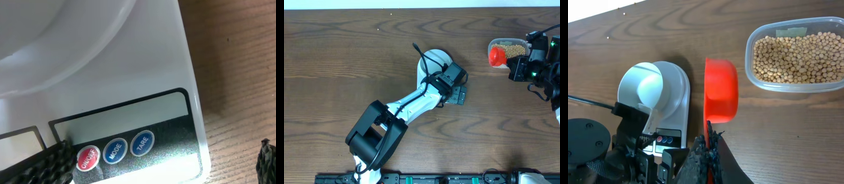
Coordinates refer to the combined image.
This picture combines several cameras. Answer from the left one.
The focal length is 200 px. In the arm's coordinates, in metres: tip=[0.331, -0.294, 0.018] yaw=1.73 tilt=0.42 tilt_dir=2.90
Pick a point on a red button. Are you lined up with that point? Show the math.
Red button: pixel (89, 157)
Going straight down, the gripper lands at: (163, 149)
Offset right in the image: about -0.038 m
Offset up in the image: about -0.002 m
Image right, in the arm's axes = (cos(yaw), sin(yaw)) = (cos(1.73), sin(1.73)) = (-0.159, 0.987)
Image up, in the arm's axes = (-sin(yaw), cos(yaw)) = (-0.987, -0.159)
Move = offset right * image right + offset up * image up = -0.038 * (-0.159, 0.987) + (-0.002) * (-0.987, -0.159) = (0.008, -0.037) m
Target = tip + move = (0.331, -0.294) + (0.008, -0.037) = (0.339, -0.331) m
Distance to move = sqrt(0.008^2 + (-0.037)^2) = 0.038 m
Lined up (within 0.02 m)? 0.038 >= 0.02, so no
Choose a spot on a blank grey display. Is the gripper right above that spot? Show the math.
Blank grey display: pixel (124, 114)
Going straight down, the gripper lands at: (163, 149)
Offset right in the image: about -0.020 m
Offset up in the image: about 0.019 m
Image right, in the arm's axes = (cos(yaw), sin(yaw)) = (cos(1.73), sin(1.73)) = (-0.159, 0.987)
Image up, in the arm's axes = (-sin(yaw), cos(yaw)) = (-0.987, -0.159)
Move = offset right * image right + offset up * image up = -0.020 * (-0.159, 0.987) + 0.019 * (-0.987, -0.159) = (-0.016, -0.023) m
Target = tip + move = (0.331, -0.294) + (-0.016, -0.023) = (0.315, -0.317) m
Distance to move = sqrt((-0.016)^2 + (-0.023)^2) = 0.028 m
Lined up (within 0.02 m)? 0.028 >= 0.02, so no
